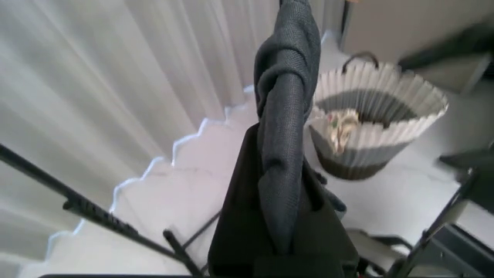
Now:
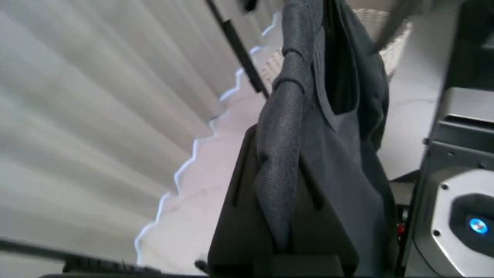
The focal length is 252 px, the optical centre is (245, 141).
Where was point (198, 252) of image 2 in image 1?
[170, 222]
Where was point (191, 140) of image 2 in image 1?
[202, 117]
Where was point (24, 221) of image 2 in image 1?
[27, 134]
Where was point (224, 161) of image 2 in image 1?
[224, 150]
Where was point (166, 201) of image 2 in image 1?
[157, 163]
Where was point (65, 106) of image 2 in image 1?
[105, 44]
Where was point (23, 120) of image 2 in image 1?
[64, 42]
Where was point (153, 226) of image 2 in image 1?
[137, 182]
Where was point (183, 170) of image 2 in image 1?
[184, 141]
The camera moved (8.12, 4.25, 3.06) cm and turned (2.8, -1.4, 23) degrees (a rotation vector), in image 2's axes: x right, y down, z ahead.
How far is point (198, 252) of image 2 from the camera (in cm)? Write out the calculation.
Same point in image 1: (170, 222)
Lens distortion: small
With the camera's turn undone = (170, 222) rotated by (-2.8, 1.4, -23) degrees = (216, 257)
Shift in x = 216 - 198 = 18 px
Pixels from centre = 216 - 245 = -29 px
Depth = (focal length · move right - pixels from centre · move ahead) / shift = (252 · 8.12 - (-29) · 3.06) / 18 = (2046.24 - (-88.74)) / 18 = 2134.98 / 18 = 118.6 cm
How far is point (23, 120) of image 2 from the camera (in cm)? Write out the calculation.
Same point in image 1: (64, 42)
Lens distortion: small
With the camera's turn undone = (64, 42) rotated by (-2.8, 1.4, -23) degrees = (54, 132)
Shift in x = 54 - 23 = 31 px
Pixels from centre = 54 - 245 = -191 px
Depth = (focal length · move right - pixels from centre · move ahead) / shift = (252 · 8.12 - (-191) · 3.06) / 31 = (2046.24 - (-584.46)) / 31 = 2630.7 / 31 = 84.9 cm
